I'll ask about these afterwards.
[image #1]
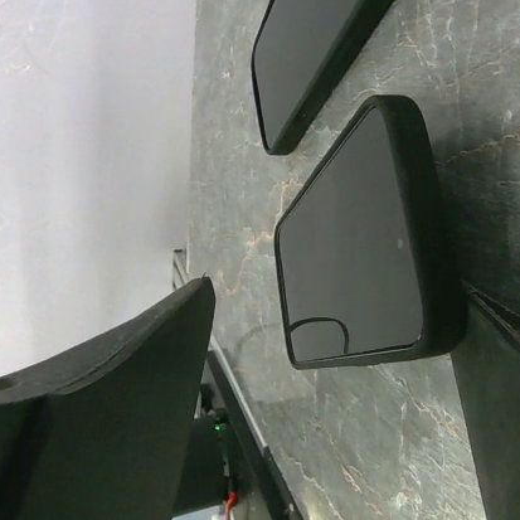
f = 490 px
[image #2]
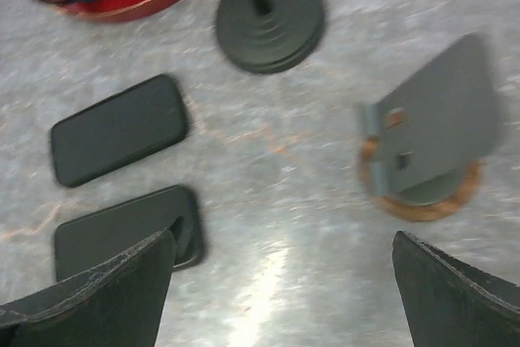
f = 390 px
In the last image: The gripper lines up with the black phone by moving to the left.
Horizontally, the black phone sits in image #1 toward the right.
